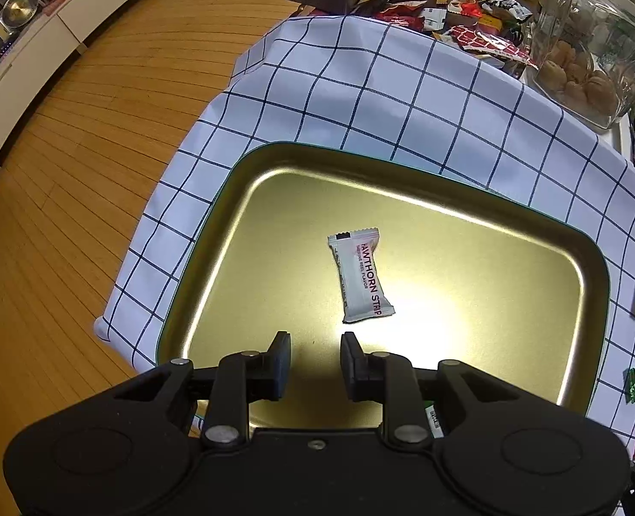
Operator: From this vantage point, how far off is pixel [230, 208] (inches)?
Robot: 9.7 in
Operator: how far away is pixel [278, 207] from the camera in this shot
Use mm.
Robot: 250 mm
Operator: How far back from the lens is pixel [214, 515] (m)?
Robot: 0.037 m
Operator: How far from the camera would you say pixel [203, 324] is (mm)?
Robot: 229 mm
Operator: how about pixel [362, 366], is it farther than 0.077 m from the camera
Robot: Yes
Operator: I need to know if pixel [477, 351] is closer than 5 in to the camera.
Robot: No
